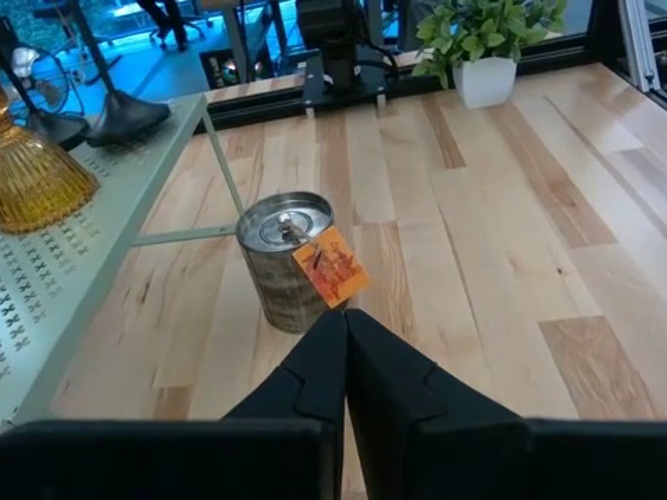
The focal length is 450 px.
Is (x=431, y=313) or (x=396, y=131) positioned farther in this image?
(x=396, y=131)

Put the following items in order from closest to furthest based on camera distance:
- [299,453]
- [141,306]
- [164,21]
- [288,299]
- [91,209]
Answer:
[299,453]
[91,209]
[288,299]
[141,306]
[164,21]

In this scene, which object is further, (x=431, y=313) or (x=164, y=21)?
(x=164, y=21)

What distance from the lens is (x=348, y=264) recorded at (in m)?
0.321

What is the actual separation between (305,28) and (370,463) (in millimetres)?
620

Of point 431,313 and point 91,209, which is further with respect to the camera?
point 431,313

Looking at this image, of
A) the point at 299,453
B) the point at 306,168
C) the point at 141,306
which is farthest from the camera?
the point at 306,168

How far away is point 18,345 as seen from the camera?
0.193 meters

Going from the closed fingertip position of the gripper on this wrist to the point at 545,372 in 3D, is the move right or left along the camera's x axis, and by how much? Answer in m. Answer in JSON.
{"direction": "right", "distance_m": 0.140}

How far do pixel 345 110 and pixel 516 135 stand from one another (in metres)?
0.259

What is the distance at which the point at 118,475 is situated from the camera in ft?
0.114

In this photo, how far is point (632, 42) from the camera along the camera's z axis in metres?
0.602

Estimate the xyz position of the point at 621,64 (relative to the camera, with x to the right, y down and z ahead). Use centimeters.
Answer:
(39.6, -25.6, 64.4)

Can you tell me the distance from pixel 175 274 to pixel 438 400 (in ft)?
1.428

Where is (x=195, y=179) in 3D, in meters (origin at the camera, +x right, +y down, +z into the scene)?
(-0.191, -0.097, 0.612)

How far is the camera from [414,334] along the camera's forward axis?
355 millimetres

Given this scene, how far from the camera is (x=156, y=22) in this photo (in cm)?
391.2

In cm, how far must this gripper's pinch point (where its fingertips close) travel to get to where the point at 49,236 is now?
23.5

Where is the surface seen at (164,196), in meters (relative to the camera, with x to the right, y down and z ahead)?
(-0.227, -0.072, 0.591)

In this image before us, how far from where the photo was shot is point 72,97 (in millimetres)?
3518

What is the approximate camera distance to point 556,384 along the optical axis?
30.5 cm

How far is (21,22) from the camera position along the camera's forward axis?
146.61 inches

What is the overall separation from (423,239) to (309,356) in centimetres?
37.3

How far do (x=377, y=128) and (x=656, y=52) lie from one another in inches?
16.28

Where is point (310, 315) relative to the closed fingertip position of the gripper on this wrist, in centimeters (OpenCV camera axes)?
(-2.2, 3.2, 24.7)

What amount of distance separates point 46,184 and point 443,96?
1.853ft

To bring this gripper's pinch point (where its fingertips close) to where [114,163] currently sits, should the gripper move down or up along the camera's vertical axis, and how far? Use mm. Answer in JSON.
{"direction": "up", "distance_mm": 86}
